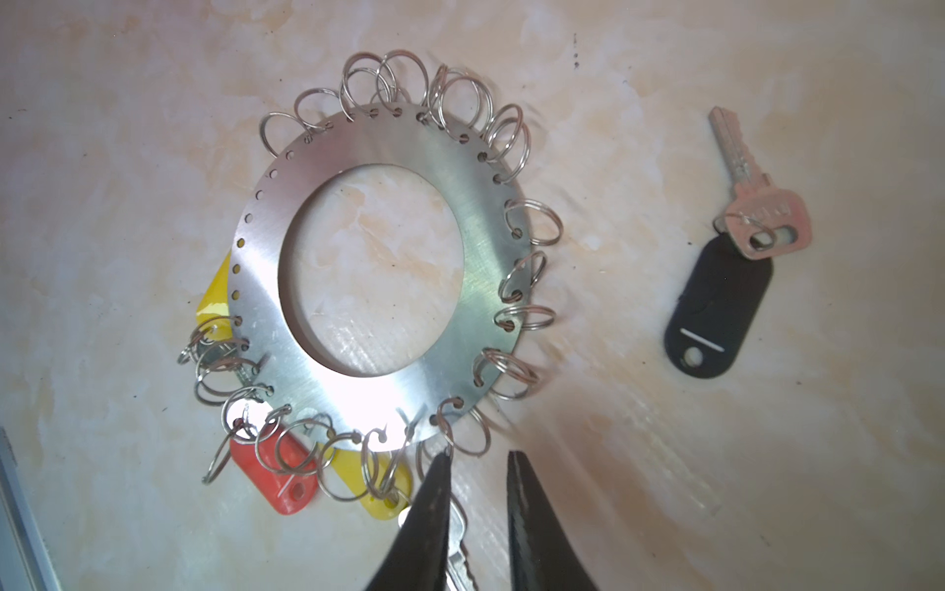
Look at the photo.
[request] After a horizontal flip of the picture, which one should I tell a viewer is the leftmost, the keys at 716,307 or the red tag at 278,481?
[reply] the keys
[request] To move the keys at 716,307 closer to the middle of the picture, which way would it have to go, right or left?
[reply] left
